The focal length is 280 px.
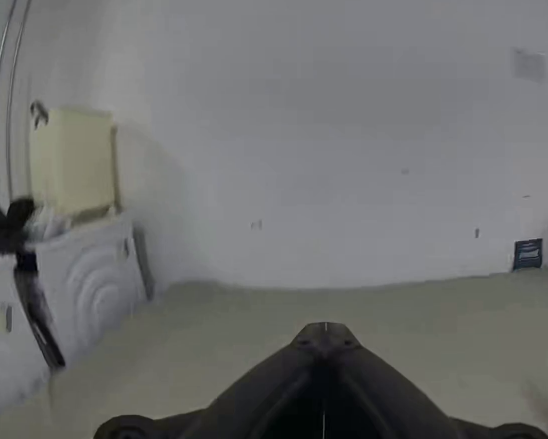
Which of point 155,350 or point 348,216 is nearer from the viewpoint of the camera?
point 155,350

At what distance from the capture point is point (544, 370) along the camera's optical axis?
399 millimetres

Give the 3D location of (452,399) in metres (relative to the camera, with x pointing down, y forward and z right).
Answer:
(0.401, 0.448, 0.363)

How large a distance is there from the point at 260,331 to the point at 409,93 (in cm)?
106.3

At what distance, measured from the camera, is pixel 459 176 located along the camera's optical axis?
1001mm

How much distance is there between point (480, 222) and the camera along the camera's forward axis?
3.315ft

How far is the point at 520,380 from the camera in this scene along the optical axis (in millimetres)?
414

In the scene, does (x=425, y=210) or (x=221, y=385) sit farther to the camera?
(x=425, y=210)

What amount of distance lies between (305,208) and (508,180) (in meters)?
0.929

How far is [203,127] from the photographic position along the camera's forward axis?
1230mm

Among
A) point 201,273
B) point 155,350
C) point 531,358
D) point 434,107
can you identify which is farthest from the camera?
point 201,273

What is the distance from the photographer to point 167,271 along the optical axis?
141.9cm

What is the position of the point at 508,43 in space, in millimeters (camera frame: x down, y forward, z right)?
(-806, 797, 1014)

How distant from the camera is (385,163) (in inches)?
42.16

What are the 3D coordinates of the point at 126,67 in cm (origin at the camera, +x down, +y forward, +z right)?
(-78.0, 126.8, -82.6)

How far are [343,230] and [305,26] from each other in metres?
0.905

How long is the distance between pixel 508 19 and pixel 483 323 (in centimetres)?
133.9

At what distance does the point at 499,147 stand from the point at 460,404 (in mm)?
1053

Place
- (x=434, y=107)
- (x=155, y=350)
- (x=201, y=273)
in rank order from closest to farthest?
(x=155, y=350)
(x=434, y=107)
(x=201, y=273)

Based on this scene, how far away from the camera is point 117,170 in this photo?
138.6cm

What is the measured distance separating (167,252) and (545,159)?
1.908 meters

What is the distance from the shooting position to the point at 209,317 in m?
0.987
